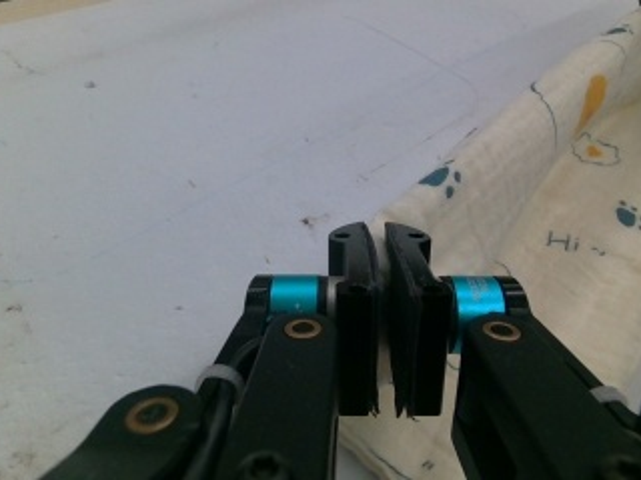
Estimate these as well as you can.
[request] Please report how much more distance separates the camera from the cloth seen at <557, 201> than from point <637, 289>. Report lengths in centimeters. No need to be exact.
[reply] 3 cm
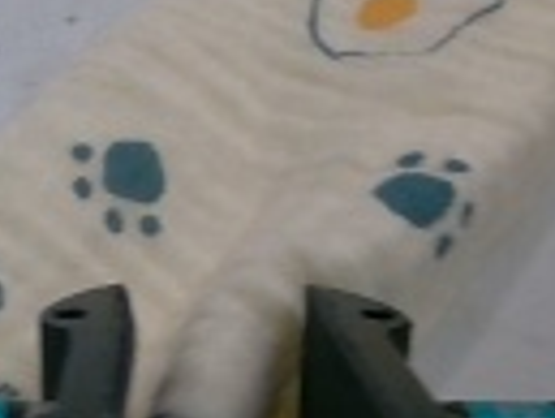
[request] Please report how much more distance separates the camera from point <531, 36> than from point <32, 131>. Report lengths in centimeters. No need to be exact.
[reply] 3 cm
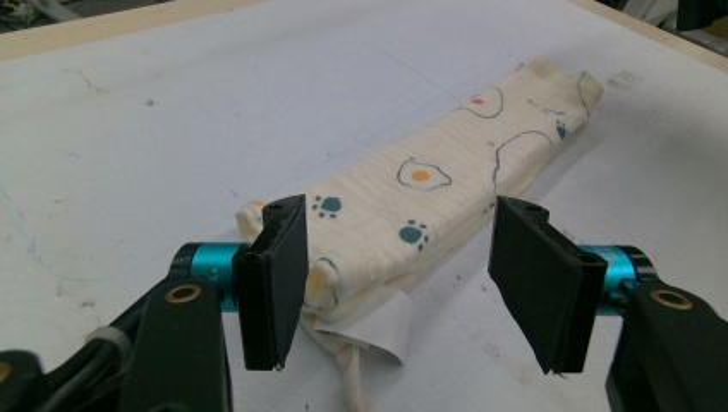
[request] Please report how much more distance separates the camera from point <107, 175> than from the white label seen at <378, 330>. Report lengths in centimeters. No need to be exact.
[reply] 5 cm
